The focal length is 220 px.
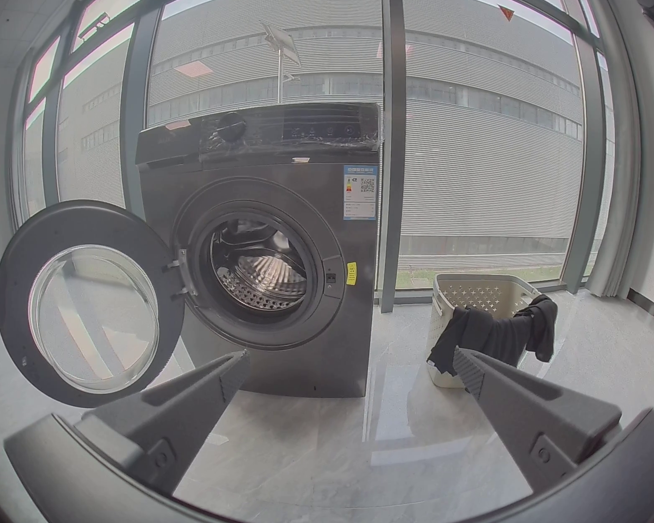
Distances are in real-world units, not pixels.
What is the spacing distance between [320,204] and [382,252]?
0.711 m

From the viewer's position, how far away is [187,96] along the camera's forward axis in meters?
0.887

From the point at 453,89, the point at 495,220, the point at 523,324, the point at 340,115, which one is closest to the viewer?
the point at 340,115

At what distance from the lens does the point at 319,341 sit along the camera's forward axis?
0.554 meters

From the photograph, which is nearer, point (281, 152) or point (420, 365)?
point (281, 152)

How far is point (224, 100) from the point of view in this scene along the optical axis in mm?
892

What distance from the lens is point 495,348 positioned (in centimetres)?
48.0

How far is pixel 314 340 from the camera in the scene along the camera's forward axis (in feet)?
1.814

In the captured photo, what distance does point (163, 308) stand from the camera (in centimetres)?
45.5

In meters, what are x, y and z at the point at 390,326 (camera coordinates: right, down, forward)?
(0.301, 0.319, 1.002)

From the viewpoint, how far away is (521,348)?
474 millimetres

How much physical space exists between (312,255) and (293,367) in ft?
1.159

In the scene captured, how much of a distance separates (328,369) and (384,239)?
64.0 cm

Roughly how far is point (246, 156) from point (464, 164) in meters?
1.058

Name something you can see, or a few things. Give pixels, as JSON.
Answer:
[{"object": "round door", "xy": [84, 304]}]

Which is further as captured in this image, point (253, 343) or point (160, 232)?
point (253, 343)

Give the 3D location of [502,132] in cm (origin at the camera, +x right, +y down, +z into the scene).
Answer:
(93.7, -68.7, 81.7)

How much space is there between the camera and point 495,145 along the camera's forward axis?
0.853 meters
